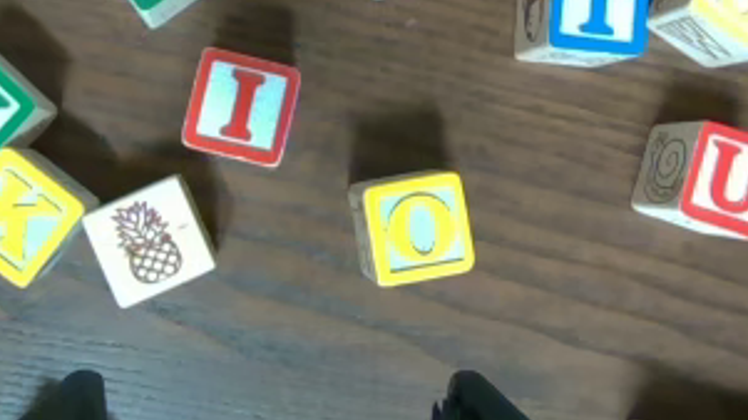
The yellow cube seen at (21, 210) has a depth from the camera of 0.232m.
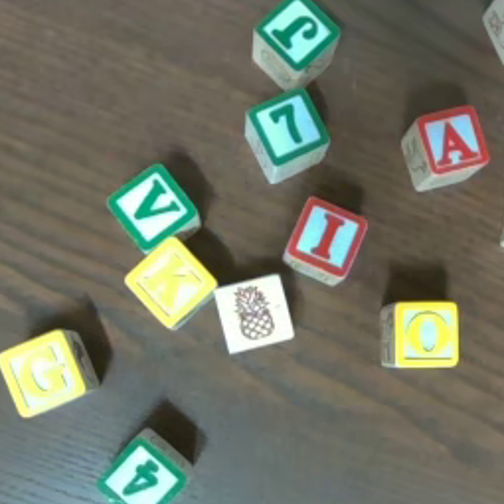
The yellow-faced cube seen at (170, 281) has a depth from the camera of 0.284m.
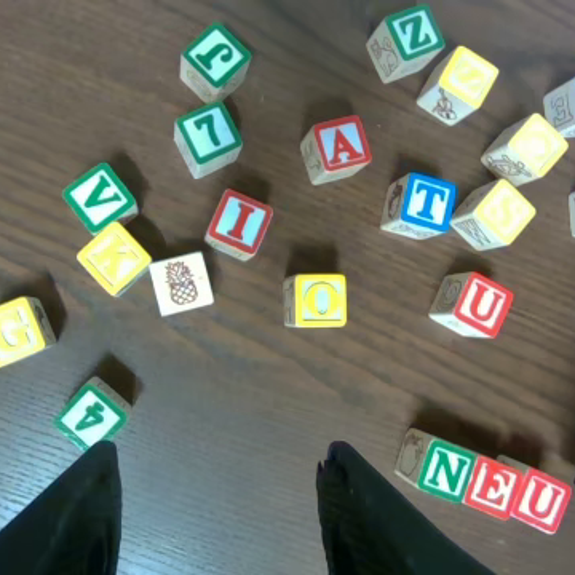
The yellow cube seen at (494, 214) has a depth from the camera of 0.307m.
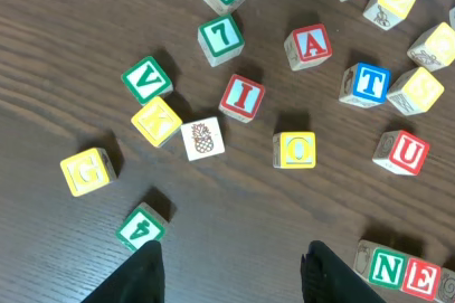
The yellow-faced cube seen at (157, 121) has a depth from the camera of 0.291m.
